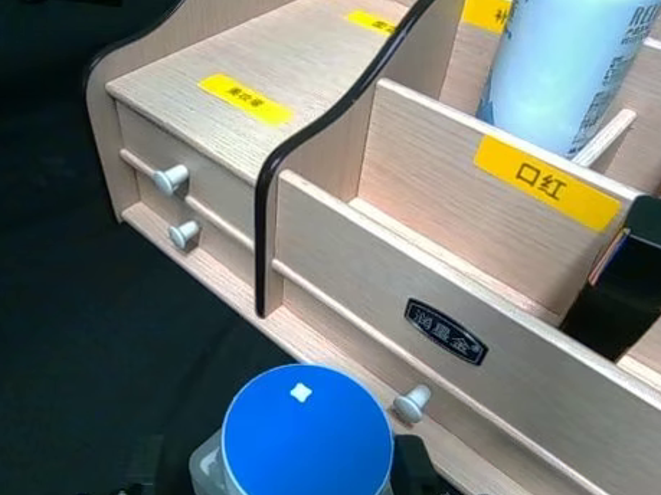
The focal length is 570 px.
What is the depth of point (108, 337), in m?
0.268
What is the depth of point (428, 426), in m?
0.230
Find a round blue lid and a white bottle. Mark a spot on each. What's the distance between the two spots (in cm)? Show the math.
Round blue lid: at (300, 453), depth ≈ 17.3 cm
White bottle: at (579, 36), depth ≈ 17.7 cm
Offset in the image plane ≈ 15.7 cm
Depth offset = 17.7 − 17.3 = 0.4 cm
Straight-line distance = √(offset in the image plane² + depth offset²) = √(15.7² + 0.4²) = 15.7 cm
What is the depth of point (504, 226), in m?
0.215
